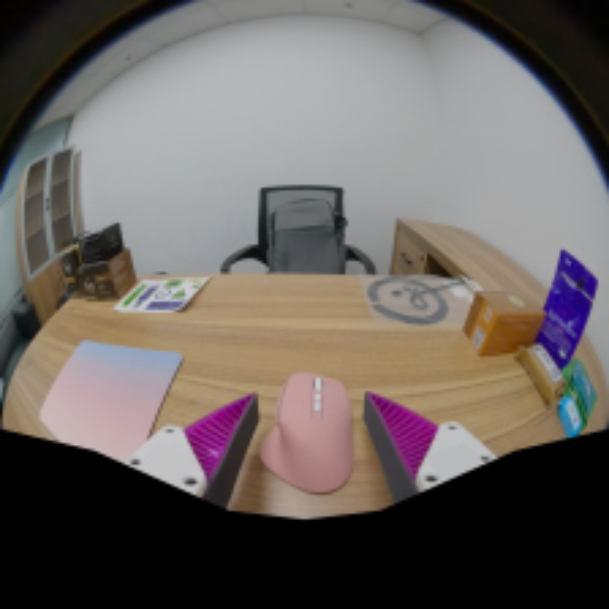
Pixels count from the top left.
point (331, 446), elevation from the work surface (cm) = 3
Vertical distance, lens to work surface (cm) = 21
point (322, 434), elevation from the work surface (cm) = 3
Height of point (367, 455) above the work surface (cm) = 0
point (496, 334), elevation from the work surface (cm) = 4
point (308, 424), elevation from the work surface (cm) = 4
